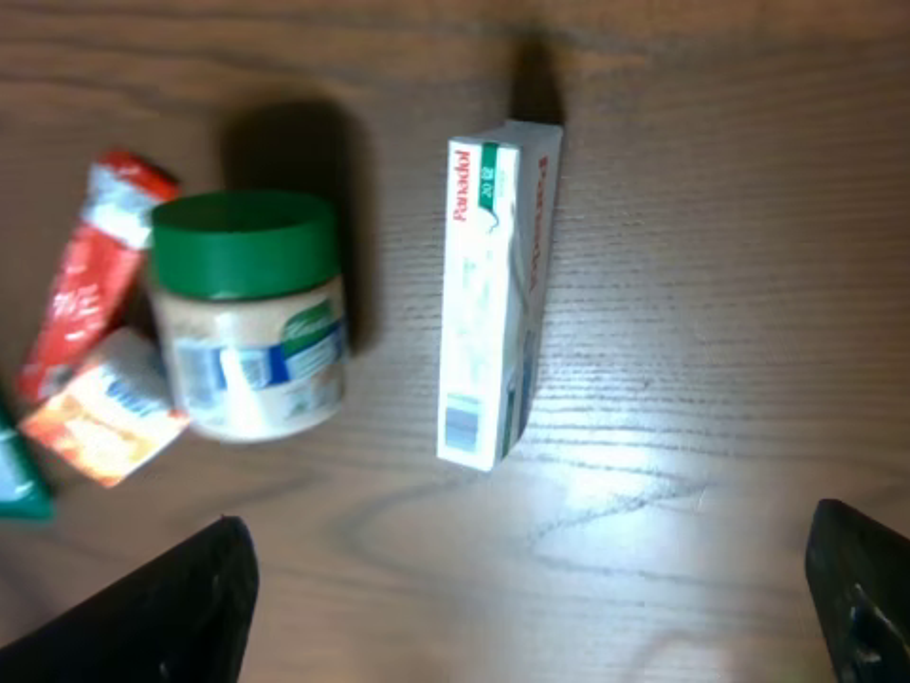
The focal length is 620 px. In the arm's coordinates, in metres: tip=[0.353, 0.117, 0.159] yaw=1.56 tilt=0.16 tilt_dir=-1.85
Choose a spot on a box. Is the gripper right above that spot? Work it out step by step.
Box: at (505, 162)
Where the gripper would land: (585, 270)
Offset right in the picture ≈ -0.023 m
Offset up in the picture ≈ 0.048 m
Picture right, in the arm's axes = (cos(yaw), sin(yaw)) = (cos(1.56), sin(1.56)) = (0.011, 1.000)
Picture up, in the arm's axes = (-sin(yaw), cos(yaw)) = (-1.000, 0.011)
Move = offset right × picture right + offset up × picture up = -0.023 × (0.011, 1.000) + 0.048 × (-1.000, 0.011) = (-0.048, -0.022) m
Goal = tip + move = (0.353, 0.117) + (-0.048, -0.022) = (0.305, 0.095) m
Length of the move = √((-0.048)² + (-0.022)²) = 0.053 m
Lined up (within 0.02 m)? 0.053 ≥ 0.02, so no
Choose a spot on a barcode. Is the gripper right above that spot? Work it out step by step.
Barcode: at (461, 418)
Where the gripper would land: (585, 270)
Offset right in the picture ≈ -0.040 m
Offset up in the picture ≈ -0.043 m
Picture right, in the arm's axes = (cos(yaw), sin(yaw)) = (cos(1.56), sin(1.56)) = (0.011, 1.000)
Picture up, in the arm's axes = (-sin(yaw), cos(yaw)) = (-1.000, 0.011)
Move = offset right × picture right + offset up × picture up = -0.040 × (0.011, 1.000) + (-0.043) × (-1.000, 0.011) = (0.043, -0.040) m
Goal = tip + move = (0.353, 0.117) + (0.043, -0.040) = (0.396, 0.077) m
Length of the move = √(0.043² + (-0.040)²) = 0.059 m
Lined up (within 0.02 m)? 0.059 ≥ 0.02, so no
